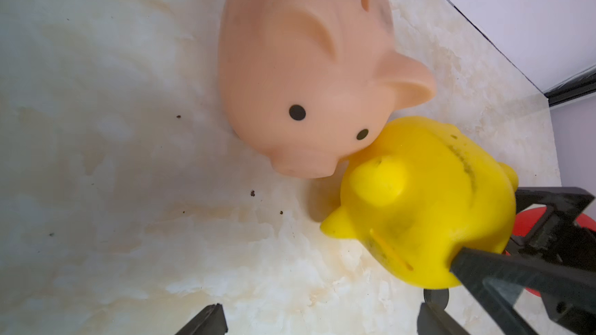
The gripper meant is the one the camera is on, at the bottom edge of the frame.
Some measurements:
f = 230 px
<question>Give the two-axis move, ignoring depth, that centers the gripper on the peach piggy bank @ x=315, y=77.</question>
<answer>1 millimeter left and 83 millimeters up</answer>
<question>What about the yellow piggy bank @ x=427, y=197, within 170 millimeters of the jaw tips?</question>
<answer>yes</answer>
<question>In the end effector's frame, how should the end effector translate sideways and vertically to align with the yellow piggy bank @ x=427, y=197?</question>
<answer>60 millimeters right; 27 millimeters up</answer>
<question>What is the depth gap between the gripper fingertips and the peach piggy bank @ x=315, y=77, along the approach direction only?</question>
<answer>about 47 millimeters</answer>
